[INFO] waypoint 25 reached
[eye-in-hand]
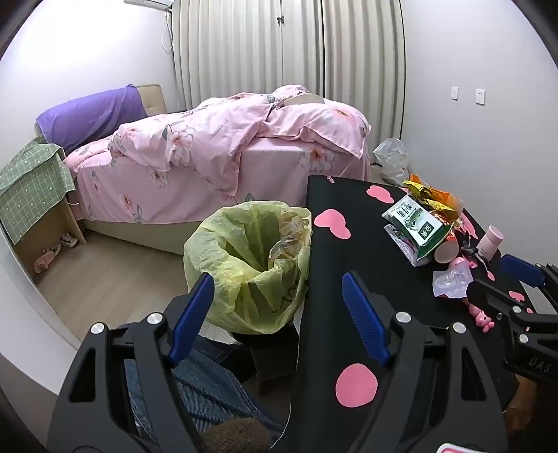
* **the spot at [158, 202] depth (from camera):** 83.1 cm
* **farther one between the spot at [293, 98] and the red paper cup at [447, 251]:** the spot at [293, 98]
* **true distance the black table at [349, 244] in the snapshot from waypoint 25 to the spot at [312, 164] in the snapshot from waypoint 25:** 34.5 cm
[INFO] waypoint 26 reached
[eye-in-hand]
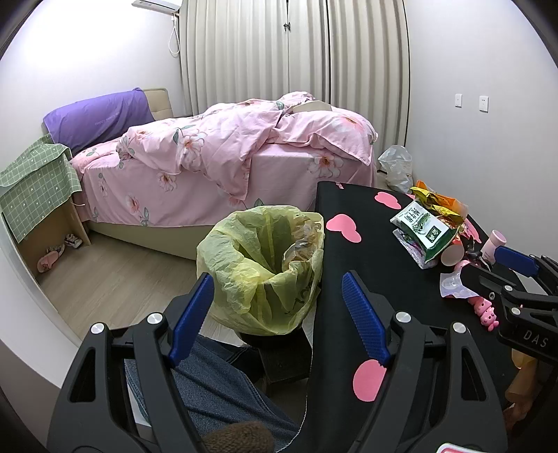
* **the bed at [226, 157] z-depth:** 60.6 cm
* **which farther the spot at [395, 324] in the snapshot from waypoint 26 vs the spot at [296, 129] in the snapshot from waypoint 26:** the spot at [296, 129] in the snapshot from waypoint 26
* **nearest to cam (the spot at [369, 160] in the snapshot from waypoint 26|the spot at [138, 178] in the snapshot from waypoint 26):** the spot at [369, 160] in the snapshot from waypoint 26
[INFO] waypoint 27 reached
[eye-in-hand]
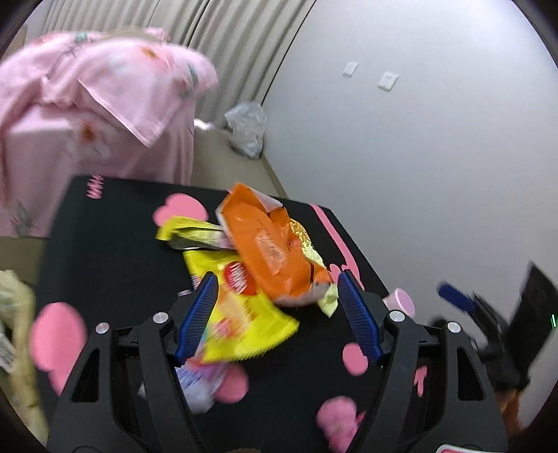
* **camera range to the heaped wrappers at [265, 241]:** 21.8 cm
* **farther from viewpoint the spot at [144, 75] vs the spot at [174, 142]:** the spot at [174, 142]
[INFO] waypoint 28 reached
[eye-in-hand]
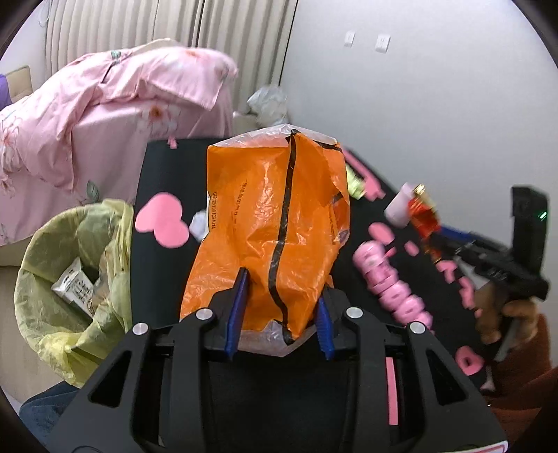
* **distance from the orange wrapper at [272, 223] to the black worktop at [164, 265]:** 13.4 cm
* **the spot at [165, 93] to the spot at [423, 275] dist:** 57.4 cm
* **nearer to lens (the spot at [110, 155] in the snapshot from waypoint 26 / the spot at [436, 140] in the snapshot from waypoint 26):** the spot at [110, 155] in the snapshot from waypoint 26
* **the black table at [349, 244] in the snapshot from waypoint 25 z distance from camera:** 33.9 cm
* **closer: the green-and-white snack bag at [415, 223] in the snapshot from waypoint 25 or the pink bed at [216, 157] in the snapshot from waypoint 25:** the green-and-white snack bag
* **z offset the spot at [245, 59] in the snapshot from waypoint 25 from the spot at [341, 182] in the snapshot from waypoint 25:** 135.7 cm
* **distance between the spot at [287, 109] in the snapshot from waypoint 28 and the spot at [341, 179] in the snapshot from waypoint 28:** 198.1 cm
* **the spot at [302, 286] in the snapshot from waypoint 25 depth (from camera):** 31.2 cm
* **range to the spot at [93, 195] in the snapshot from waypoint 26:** 99.1 cm
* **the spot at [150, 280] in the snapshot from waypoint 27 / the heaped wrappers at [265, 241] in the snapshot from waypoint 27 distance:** 12.5 cm
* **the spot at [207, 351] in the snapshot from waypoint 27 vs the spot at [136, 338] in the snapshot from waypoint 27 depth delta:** 7.4 cm
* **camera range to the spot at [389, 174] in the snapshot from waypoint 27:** 75.1 cm
